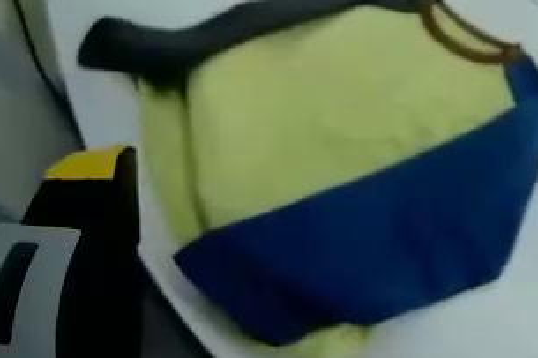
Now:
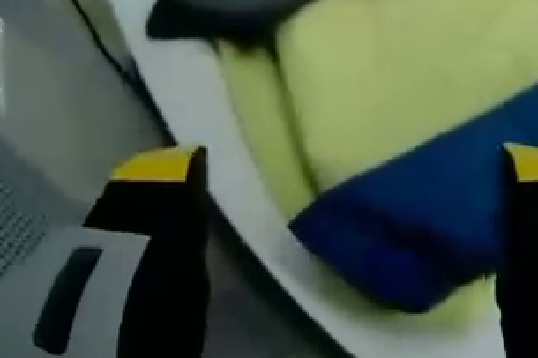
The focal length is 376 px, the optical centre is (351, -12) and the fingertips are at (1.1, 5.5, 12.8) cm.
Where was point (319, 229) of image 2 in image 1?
[196, 262]
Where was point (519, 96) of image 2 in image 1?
[412, 160]
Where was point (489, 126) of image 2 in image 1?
[380, 185]
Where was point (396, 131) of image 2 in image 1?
[285, 182]
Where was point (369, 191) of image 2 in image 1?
[249, 236]
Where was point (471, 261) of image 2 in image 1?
[341, 309]
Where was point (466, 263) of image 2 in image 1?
[334, 310]
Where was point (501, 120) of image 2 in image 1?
[393, 182]
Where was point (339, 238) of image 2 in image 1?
[213, 273]
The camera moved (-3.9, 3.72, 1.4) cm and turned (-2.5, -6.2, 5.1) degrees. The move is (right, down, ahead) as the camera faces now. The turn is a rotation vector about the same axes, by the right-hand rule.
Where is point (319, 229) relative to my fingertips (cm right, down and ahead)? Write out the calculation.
Match in image 1: (196, 262)
Lens distortion: too large to triangulate
Estimated depth ≈ 15.6 cm
Right of the camera ≈ -1.6 cm
Down from the camera ≈ 11.8 cm
Offset = (right, down, depth) − fingertips = (-1.6, 11.8, 15.6) − (1.1, 5.5, 12.8) = (-2.7, 6.3, 2.8) cm
Between the fingers? no
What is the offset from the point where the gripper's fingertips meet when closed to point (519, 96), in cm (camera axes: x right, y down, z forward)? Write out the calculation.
Match in image 1: (412, 160)
Lens distortion: too large to triangulate
Estimated depth ≈ 25.5 cm
Right of the camera ≈ 12.7 cm
Down from the camera ≈ 8.1 cm
Offset = (right, down, depth) − fingertips = (12.7, 8.1, 25.5) − (1.1, 5.5, 12.8) = (11.6, 2.6, 12.7) cm
Between the fingers? no
